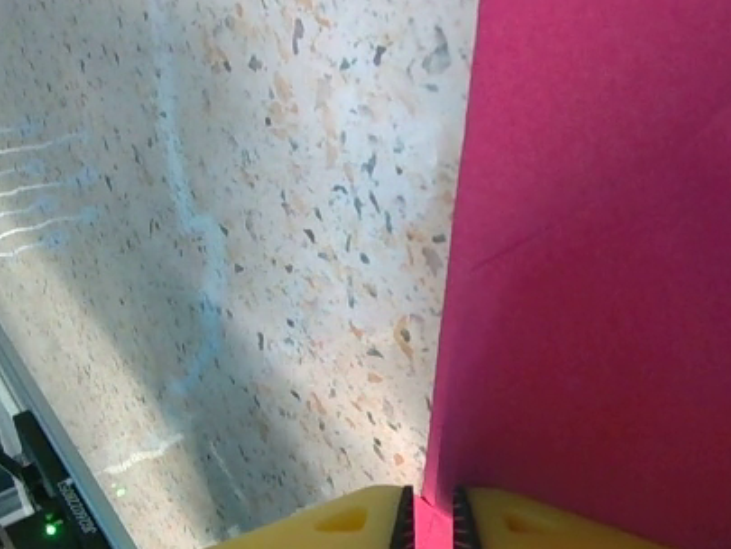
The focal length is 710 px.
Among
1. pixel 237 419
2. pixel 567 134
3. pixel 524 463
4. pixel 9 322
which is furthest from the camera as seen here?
pixel 9 322

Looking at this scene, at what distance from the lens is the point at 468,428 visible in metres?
0.090

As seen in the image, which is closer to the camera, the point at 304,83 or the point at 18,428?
the point at 304,83

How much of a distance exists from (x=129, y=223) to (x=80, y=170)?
33mm

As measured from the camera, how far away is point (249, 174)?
118 millimetres

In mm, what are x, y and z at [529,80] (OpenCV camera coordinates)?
(15, -18, 65)

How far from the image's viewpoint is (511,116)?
0.068m

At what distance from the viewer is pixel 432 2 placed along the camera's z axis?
7.3cm

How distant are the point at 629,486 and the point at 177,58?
0.333 feet

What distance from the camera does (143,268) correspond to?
18.2 cm

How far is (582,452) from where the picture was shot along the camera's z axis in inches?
2.97

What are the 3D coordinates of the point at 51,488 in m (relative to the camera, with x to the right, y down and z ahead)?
(-0.178, 0.122, 0.419)

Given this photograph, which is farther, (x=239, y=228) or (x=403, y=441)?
(x=239, y=228)

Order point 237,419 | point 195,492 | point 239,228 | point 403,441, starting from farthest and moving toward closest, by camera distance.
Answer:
point 195,492 > point 237,419 > point 239,228 > point 403,441

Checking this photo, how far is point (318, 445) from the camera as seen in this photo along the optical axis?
0.131 meters

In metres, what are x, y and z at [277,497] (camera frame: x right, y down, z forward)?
(-0.019, 0.049, 0.157)

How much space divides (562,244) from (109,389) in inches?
8.86

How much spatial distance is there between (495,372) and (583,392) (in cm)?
1.2

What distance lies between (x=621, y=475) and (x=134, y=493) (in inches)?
9.88

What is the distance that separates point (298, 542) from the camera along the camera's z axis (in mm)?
74

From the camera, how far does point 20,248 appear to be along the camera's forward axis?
31.3 centimetres

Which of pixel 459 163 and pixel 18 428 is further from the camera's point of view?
pixel 18 428

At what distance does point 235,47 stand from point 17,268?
0.269 m
